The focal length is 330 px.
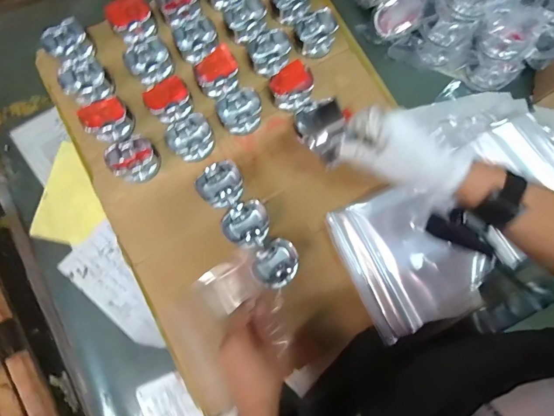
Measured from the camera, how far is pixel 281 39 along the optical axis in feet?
1.796

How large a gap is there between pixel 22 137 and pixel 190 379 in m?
0.470

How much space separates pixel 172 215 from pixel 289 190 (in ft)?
0.628

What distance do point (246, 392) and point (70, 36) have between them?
600 mm

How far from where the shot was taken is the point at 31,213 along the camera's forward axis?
20.88 inches

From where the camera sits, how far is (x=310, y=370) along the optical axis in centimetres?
49.8

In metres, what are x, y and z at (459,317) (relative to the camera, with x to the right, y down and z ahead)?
(0.283, 0.170, 0.517)

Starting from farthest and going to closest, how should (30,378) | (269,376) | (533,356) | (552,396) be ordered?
(30,378)
(533,356)
(269,376)
(552,396)

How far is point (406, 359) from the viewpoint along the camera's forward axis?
1.719ft

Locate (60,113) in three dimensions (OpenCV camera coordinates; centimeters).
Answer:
(-35.4, -15.5, 54.6)

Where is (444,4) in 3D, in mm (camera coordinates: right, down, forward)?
(247, -300, 492)

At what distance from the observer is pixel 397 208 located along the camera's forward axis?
518 millimetres

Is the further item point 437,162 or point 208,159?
point 208,159

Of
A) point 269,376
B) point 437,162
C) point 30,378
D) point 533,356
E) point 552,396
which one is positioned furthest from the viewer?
point 30,378

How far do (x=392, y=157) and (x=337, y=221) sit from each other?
0.193 meters

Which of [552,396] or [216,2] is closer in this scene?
[552,396]

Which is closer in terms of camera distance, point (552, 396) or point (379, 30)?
point (552, 396)

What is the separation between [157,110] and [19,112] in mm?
244

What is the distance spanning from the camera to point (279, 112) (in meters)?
0.553

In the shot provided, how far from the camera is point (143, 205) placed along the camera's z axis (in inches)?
20.93

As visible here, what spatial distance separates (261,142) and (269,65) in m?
0.125

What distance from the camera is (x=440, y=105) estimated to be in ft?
1.858

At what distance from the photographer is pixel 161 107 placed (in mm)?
526
